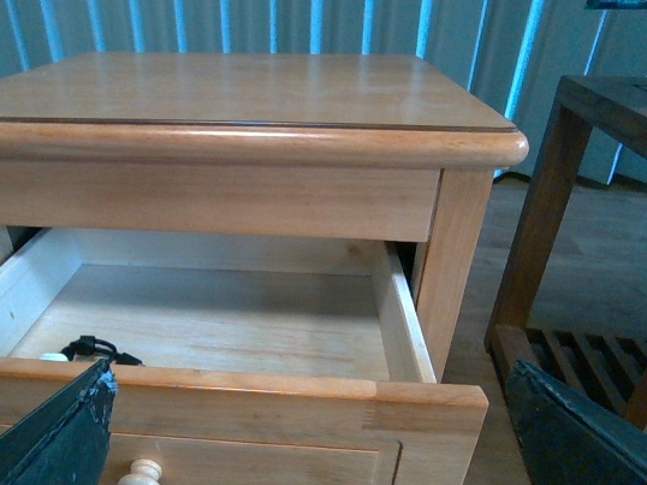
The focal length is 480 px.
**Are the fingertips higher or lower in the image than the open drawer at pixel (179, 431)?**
higher

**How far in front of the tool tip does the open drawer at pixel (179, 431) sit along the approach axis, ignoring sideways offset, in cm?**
10.7

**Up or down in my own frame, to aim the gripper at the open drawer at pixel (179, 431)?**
down

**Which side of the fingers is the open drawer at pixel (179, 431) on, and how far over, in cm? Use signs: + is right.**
-5.4

